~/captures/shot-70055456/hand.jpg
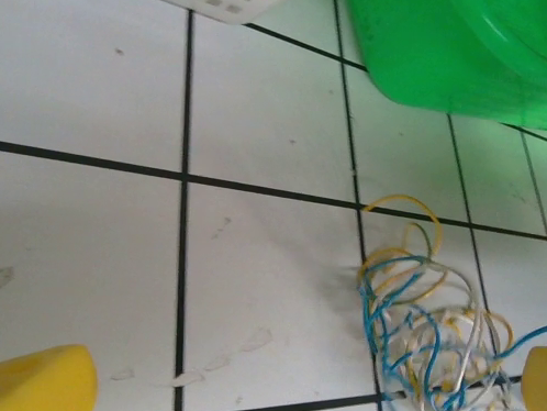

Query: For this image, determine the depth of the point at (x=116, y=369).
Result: 160 mm.
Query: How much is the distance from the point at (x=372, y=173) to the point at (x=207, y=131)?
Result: 104 mm.
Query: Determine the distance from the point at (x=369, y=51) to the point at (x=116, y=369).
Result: 227 mm.
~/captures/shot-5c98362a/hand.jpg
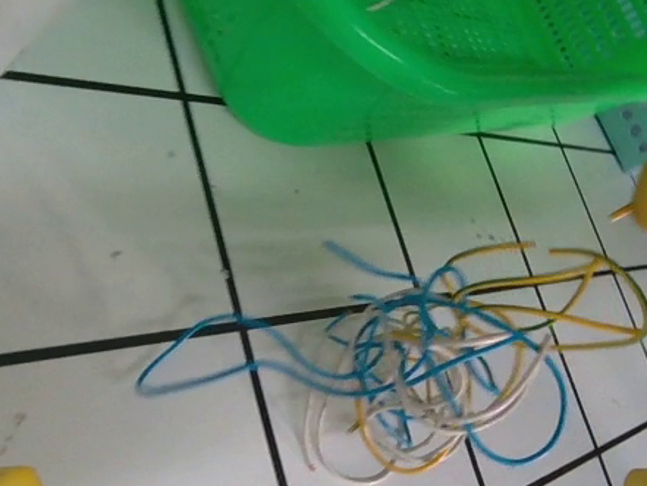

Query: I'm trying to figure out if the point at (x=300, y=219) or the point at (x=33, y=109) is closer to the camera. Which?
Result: The point at (x=33, y=109).
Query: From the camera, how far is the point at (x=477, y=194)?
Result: 343 mm.
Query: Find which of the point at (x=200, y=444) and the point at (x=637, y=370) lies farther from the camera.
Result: The point at (x=637, y=370).
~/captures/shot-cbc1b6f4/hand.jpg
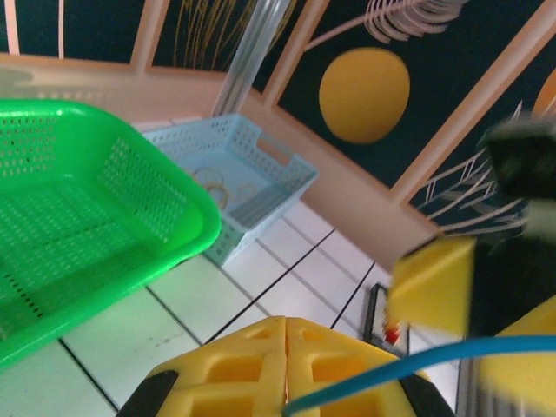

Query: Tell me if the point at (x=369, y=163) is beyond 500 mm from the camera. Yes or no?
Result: Yes.
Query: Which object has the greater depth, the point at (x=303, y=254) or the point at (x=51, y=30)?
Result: The point at (x=303, y=254).
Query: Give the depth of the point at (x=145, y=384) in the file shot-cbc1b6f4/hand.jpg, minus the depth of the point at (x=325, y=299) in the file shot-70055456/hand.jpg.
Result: -153 mm.
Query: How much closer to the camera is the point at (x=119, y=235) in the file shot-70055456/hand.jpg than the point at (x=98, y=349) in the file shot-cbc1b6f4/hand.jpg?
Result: 141 mm.
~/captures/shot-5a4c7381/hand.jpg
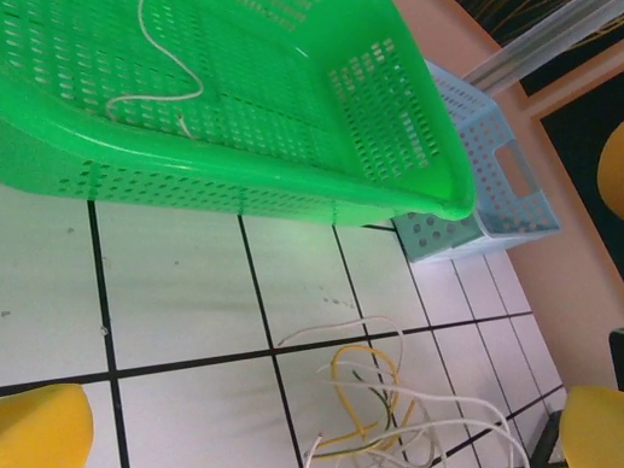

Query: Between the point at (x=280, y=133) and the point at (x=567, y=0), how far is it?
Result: 556 mm.
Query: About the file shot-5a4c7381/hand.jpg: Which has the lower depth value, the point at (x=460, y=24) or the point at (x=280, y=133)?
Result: The point at (x=280, y=133).
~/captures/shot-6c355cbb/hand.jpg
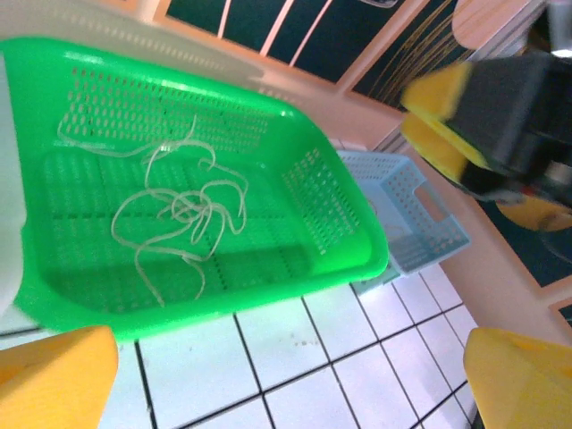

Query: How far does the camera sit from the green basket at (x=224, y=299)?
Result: 246 mm.
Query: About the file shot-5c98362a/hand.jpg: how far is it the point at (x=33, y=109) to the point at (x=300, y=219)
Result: 110 mm.
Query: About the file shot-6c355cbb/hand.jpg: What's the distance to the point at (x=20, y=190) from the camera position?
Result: 200 mm.
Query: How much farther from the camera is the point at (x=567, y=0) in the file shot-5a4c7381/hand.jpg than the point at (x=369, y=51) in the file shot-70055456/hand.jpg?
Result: 409 mm.
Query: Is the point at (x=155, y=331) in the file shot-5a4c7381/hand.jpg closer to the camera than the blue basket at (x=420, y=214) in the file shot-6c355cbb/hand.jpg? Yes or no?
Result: Yes.
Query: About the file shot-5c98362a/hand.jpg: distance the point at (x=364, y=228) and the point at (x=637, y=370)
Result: 228 mm.
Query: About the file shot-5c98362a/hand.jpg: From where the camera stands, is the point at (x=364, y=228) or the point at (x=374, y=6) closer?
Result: The point at (x=364, y=228).
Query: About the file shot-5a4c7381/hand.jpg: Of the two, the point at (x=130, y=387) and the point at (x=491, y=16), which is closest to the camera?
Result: The point at (x=130, y=387).
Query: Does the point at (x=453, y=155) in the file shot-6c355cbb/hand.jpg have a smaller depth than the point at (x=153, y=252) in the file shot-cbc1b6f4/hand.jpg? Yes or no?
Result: Yes.
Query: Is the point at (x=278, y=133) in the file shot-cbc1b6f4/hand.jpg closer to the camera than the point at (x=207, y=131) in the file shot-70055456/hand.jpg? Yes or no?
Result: No.
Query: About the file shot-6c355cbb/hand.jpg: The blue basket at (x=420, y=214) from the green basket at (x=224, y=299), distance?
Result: 543 mm.
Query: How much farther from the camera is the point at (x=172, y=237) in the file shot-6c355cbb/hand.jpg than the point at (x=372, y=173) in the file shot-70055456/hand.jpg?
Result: 104 mm.
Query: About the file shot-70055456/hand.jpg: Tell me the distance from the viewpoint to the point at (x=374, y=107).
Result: 278 mm.
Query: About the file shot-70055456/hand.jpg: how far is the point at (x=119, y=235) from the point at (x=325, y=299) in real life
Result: 101 mm.
